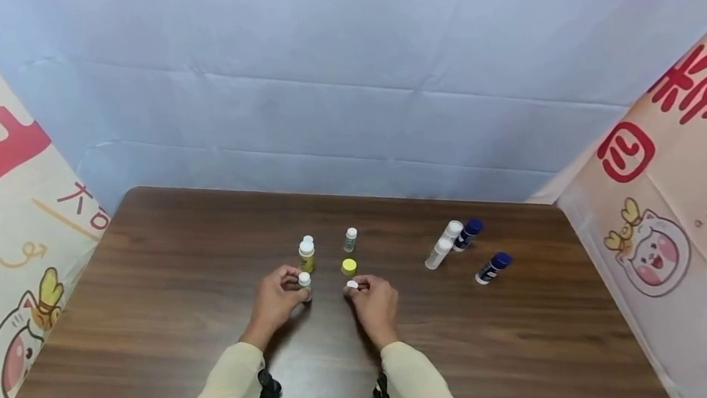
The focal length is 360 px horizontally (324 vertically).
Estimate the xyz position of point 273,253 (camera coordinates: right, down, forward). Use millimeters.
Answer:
(-172, 129, 772)

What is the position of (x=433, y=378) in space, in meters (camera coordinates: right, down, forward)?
(0.097, 0.249, 0.493)

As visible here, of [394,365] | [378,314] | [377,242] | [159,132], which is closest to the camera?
[394,365]

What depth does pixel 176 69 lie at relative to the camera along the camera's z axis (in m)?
0.518

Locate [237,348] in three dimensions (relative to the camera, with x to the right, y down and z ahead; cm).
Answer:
(-16.1, 22.8, 49.9)

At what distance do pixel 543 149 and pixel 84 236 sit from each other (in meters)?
0.922

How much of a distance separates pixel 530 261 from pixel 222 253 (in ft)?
2.089

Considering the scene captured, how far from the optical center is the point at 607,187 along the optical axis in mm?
735

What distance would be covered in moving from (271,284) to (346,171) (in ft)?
1.044

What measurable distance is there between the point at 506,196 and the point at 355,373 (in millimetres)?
542

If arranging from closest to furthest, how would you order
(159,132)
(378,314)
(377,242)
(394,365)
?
1. (394,365)
2. (378,314)
3. (159,132)
4. (377,242)

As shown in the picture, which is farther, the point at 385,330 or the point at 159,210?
the point at 159,210

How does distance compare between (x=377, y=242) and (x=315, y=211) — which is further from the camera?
(x=315, y=211)

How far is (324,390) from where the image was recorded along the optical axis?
1.933 ft

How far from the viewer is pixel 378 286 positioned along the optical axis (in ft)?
2.006

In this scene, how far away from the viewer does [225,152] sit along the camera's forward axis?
2.368ft

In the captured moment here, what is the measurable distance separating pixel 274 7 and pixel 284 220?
0.545 m

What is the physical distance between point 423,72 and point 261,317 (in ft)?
1.560

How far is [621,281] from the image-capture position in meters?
0.729

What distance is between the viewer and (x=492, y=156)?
0.735 metres

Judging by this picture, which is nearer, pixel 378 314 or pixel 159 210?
pixel 378 314

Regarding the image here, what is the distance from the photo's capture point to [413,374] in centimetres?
49.7

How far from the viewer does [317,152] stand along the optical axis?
2.347 ft
